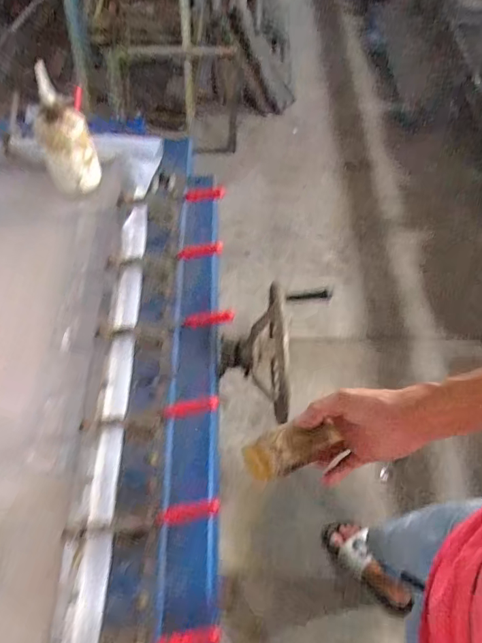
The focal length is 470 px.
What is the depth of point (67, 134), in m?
0.884
